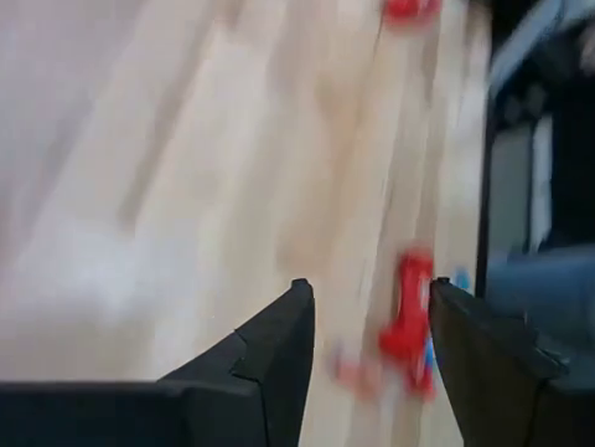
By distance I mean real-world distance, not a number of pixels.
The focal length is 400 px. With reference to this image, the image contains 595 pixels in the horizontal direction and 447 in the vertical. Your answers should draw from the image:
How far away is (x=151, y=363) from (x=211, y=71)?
0.183 m

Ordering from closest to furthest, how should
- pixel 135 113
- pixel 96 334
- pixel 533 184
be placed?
pixel 96 334, pixel 135 113, pixel 533 184

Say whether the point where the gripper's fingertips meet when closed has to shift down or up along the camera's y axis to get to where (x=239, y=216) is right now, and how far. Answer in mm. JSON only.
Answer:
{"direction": "up", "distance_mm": 25}

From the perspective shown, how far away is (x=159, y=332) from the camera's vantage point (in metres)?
0.225

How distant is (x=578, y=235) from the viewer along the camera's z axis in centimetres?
201.0

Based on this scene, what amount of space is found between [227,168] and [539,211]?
2.415m

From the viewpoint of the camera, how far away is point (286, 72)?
30.7cm

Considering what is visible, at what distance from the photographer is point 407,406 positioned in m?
0.313

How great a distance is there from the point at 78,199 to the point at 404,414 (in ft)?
0.897

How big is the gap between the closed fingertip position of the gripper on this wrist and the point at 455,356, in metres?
0.029

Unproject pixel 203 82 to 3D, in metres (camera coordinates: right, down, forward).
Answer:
(-0.060, -0.091, 0.267)

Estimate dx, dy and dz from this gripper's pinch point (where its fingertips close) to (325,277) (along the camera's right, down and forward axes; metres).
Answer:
(0.000, 0.019, 0.185)

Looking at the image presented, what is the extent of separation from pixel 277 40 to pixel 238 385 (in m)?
0.298

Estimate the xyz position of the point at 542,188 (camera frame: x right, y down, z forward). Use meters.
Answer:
(1.453, -0.211, 2.243)

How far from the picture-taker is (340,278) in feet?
0.985

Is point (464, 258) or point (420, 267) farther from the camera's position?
point (464, 258)

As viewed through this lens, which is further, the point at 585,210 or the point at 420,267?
the point at 585,210

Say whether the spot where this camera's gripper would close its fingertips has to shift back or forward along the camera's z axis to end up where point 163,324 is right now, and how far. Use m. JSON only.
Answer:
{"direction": "forward", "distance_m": 0.119}

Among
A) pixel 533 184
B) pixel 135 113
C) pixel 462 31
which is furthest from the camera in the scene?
pixel 533 184

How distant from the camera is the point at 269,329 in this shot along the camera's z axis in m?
0.077

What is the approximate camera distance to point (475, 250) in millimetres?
407

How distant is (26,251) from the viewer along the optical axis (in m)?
0.200

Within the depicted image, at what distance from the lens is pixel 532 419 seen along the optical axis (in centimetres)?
5.6

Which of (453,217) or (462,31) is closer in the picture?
(453,217)

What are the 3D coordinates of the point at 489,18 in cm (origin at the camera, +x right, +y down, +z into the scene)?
(26.1, -28.0, 52.2)

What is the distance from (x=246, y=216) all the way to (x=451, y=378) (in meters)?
0.195

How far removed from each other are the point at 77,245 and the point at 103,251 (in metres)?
0.012
